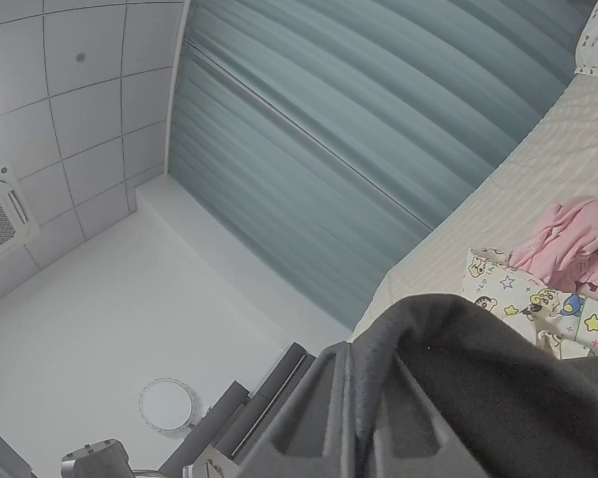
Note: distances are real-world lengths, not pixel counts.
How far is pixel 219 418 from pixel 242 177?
2.09 metres

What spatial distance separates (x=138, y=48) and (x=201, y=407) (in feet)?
10.24

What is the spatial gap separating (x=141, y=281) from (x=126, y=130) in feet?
5.02

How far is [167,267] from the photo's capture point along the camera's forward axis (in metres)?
3.19

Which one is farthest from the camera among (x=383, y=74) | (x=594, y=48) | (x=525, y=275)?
(x=383, y=74)

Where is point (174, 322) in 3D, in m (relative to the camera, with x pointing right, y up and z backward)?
(-1.268, -0.864, -2.911)

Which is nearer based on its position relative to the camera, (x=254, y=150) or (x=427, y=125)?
(x=427, y=125)

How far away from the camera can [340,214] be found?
224.4 centimetres

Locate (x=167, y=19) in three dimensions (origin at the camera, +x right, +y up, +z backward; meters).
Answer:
(-1.146, 1.708, -1.896)

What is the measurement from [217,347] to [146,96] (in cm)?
247.3

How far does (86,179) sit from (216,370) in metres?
2.18

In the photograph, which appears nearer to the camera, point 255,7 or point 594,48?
point 594,48

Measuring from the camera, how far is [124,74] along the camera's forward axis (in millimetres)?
2006

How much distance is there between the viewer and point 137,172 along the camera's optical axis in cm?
299.2

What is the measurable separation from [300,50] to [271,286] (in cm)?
223.5

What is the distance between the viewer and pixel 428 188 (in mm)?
1704

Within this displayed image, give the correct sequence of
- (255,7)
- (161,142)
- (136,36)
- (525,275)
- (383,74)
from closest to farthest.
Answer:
(525,275) → (383,74) → (255,7) → (136,36) → (161,142)

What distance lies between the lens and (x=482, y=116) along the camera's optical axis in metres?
1.27

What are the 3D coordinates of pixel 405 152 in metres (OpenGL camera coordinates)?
(0.648, 0.524, -1.658)

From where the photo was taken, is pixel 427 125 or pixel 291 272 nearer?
pixel 427 125

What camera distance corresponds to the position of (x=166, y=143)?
304.2 centimetres

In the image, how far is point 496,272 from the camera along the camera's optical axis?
434mm

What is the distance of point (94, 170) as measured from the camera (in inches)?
97.39
